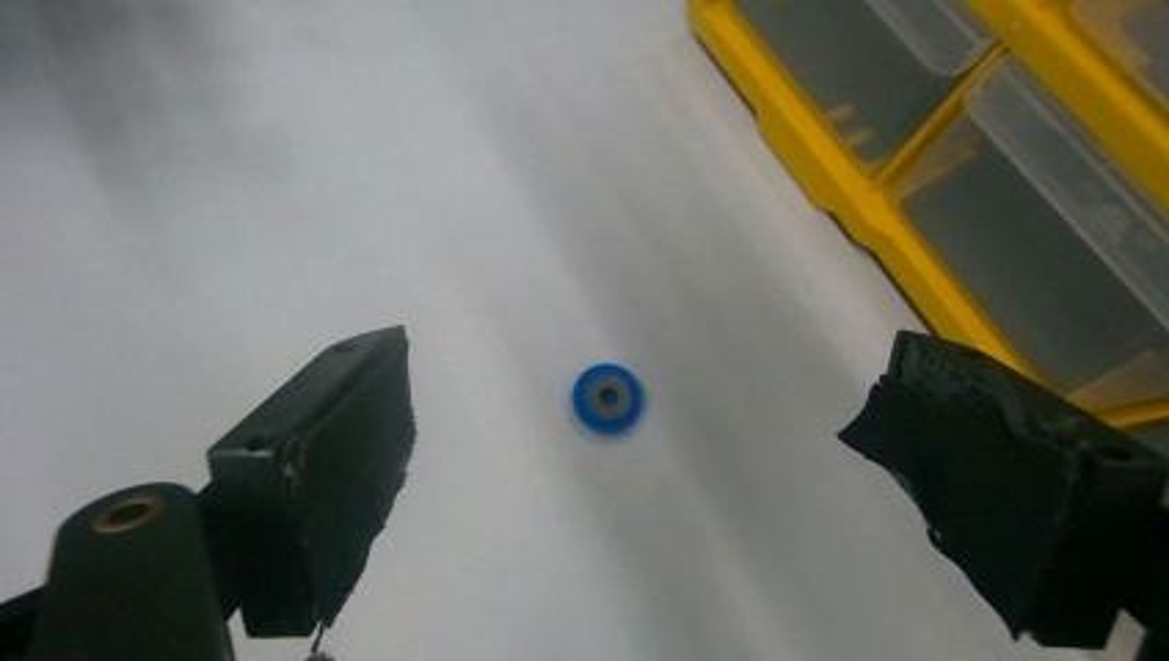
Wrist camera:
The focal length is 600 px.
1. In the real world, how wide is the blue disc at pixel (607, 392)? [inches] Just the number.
1
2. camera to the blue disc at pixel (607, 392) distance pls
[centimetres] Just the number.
25
